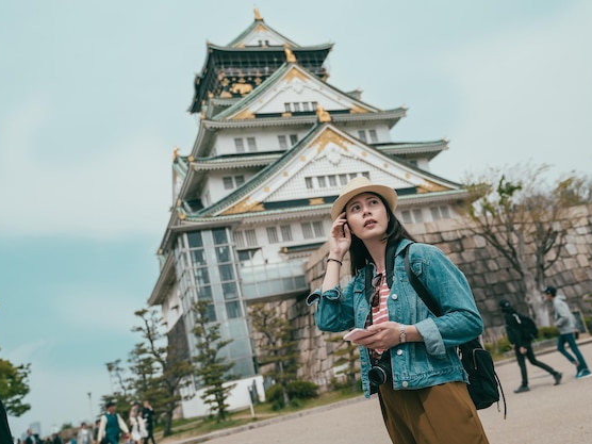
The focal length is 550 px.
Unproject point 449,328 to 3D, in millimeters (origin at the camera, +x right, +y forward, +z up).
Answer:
(653, 2323, -452)

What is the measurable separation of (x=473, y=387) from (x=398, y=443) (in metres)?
0.47

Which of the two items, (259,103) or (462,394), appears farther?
(259,103)

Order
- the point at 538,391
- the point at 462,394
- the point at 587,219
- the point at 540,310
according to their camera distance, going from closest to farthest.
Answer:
the point at 462,394 < the point at 538,391 < the point at 540,310 < the point at 587,219

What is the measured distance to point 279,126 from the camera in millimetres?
30333

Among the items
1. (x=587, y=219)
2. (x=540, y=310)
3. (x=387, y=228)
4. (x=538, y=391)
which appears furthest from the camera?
(x=587, y=219)

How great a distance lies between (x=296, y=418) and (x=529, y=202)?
41.6 ft

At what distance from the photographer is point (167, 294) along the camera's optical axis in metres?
34.3

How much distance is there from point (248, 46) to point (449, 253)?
21888 mm

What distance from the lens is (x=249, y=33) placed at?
3744 cm

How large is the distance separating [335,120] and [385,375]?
29281 millimetres

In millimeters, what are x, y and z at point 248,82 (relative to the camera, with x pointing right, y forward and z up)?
(-3057, 35527, 9004)

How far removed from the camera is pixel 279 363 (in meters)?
21.5

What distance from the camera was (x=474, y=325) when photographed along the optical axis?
236 cm

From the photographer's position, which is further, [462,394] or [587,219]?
[587,219]

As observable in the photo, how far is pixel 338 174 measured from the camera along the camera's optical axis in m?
26.8

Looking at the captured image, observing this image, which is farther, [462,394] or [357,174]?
[357,174]

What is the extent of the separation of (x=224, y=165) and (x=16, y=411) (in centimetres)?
2157

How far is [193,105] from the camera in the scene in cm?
4067

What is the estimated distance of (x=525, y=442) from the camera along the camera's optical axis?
5073 mm

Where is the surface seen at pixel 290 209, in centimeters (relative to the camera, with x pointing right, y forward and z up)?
(-26, 2493, 58)

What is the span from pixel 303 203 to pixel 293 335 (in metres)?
6.08

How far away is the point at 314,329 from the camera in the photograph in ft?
74.5
